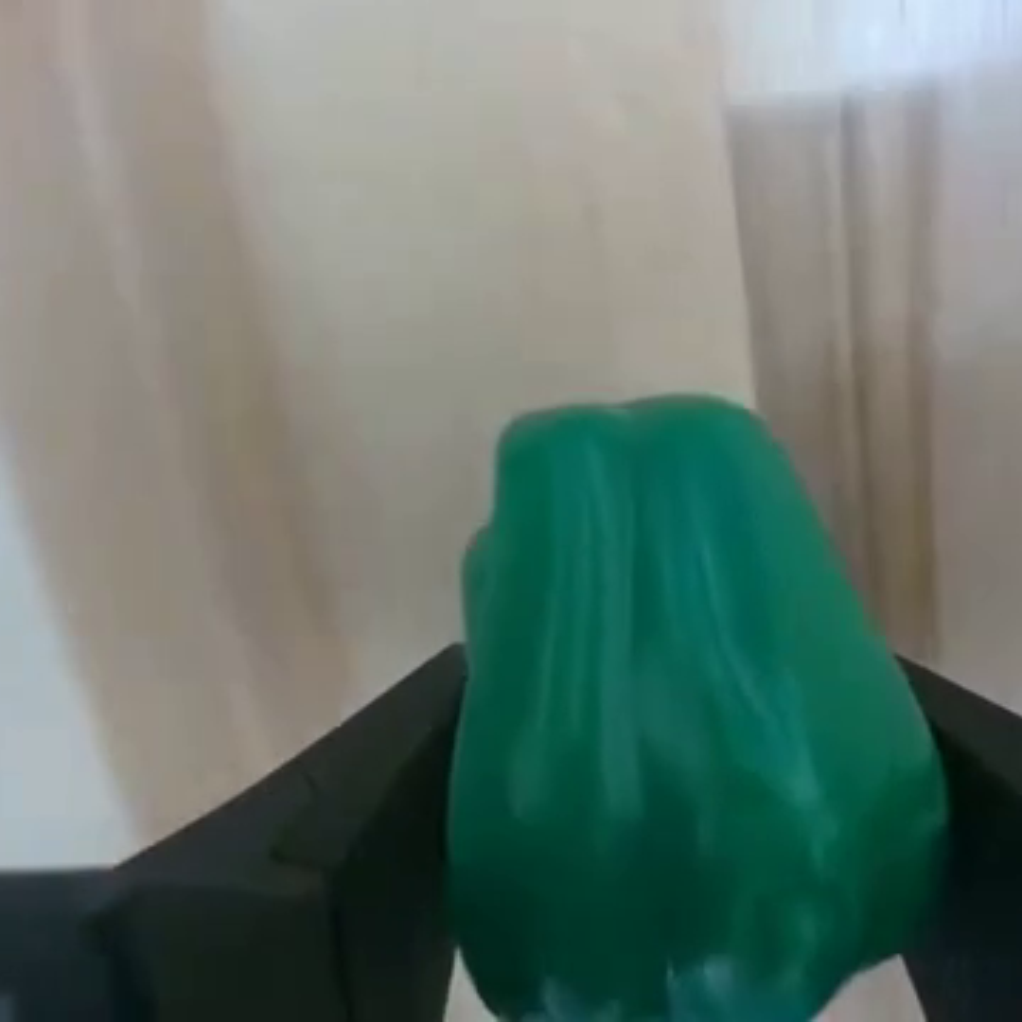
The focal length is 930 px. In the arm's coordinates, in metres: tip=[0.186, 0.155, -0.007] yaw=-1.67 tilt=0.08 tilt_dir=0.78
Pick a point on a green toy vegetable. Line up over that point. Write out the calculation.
Green toy vegetable: at (685, 708)
Going straight down, the gripper lands at: (660, 676)
Gap right in the image: about 0.001 m
Gap up in the image: about 0.015 m (measured parallel to the ground, though from here the point appears below the landing spot)
Image right, in the arm's axes = (cos(yaw), sin(yaw)) = (cos(-1.67), sin(-1.67)) = (-0.099, -0.995)
Image up, in the arm's axes = (-sin(yaw), cos(yaw)) = (0.995, -0.099)
Move = gap right * image right + gap up * image up = 0.001 * (-0.099, -0.995) + 0.015 * (0.995, -0.099) = (0.015, -0.002) m
Target = tip + move = (0.186, 0.155) + (0.015, -0.002) = (0.201, 0.153) m
Length of the move = sqrt(0.015^2 + (-0.002)^2) = 0.015 m
Lined up before the move (within 0.02 m)? 0.015 < 0.02, so yes
